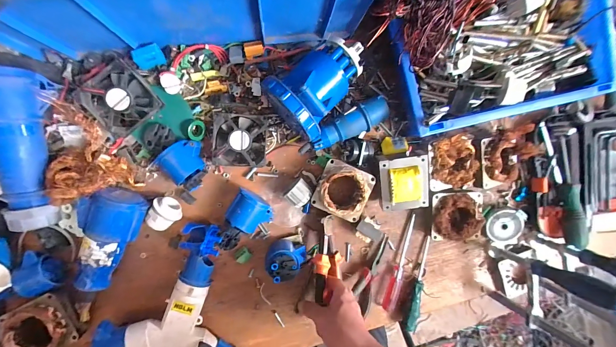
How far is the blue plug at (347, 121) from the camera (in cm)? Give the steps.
Edges: (313, 147), (387, 102)
Physical size ≈ 13.8 cm
Apparent size = sqrt((387 - 313)^2 + (147 - 102)^2) = 87 px
Focal length ≈ 280 px
Distance from the camera = focal length * physical size / apparent size = 280 * 13.8 / 87 = 44.4 cm
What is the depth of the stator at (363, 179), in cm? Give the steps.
Edges: (351, 165), (329, 213)
Physical size ≈ 8.4 cm
Apparent size = sqrt((351 - 329)^2 + (213 - 165)^2) = 53 px
Distance from the camera = focal length * physical size / apparent size = 280 * 8.4 / 53 = 44.4 cm
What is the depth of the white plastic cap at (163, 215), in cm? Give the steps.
Edges: (145, 216), (182, 216)
Physical size ≈ 5.6 cm
Apparent size = 182 - 145 = 37 px
Distance from the camera = focal length * physical size / apparent size = 280 * 5.6 / 37 = 42.4 cm
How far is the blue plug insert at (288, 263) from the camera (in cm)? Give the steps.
Edges: (285, 238), (285, 281)
Physical size ≈ 6.8 cm
Apparent size = 281 - 238 = 43 px
Distance from the camera = focal length * physical size / apparent size = 280 * 6.8 / 43 = 44.3 cm
